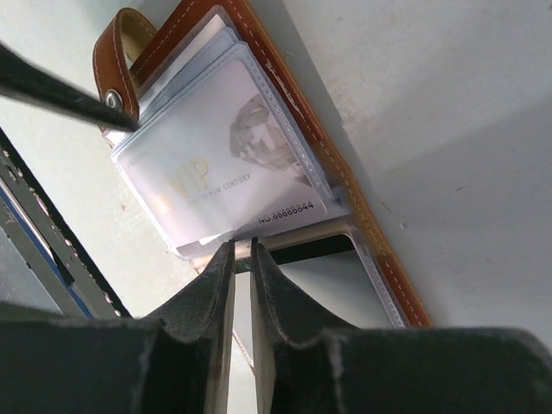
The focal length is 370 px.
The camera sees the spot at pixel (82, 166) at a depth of 210 millimeters.
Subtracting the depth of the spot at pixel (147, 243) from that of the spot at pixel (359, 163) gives -94 millimeters.
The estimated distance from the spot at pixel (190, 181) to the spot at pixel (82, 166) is 108 millimeters.
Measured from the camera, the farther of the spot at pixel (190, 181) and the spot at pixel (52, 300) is the spot at pixel (52, 300).
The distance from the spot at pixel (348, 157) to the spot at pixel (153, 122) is 72 millimeters.
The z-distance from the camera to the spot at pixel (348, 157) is 116 millimeters.
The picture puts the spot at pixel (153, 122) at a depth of 135 millimeters.
